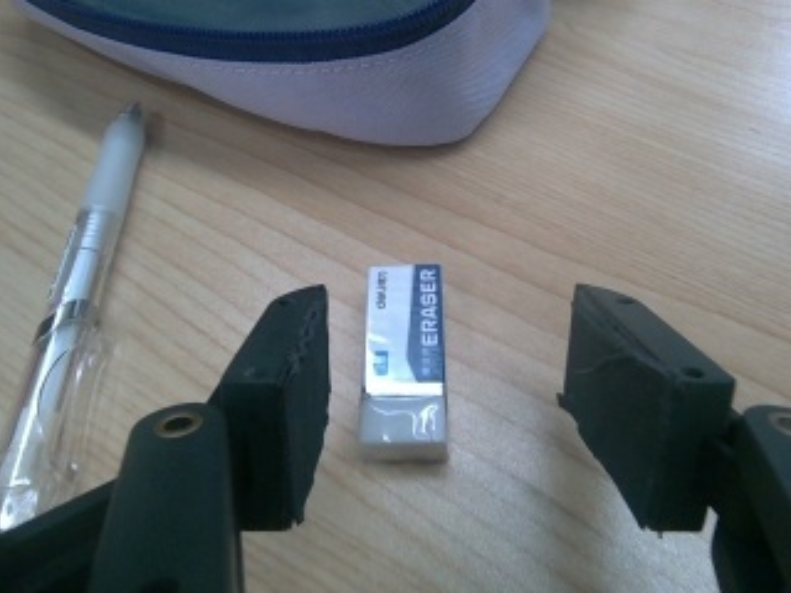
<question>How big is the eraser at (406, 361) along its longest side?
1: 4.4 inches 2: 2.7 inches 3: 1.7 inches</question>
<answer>3</answer>
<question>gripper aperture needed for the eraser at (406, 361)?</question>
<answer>0.7 inches</answer>
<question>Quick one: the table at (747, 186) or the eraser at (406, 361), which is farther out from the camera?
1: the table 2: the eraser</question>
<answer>1</answer>
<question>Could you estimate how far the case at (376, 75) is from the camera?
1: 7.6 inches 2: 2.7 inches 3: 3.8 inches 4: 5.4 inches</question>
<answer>4</answer>
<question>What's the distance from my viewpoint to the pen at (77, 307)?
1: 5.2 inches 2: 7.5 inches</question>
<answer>1</answer>
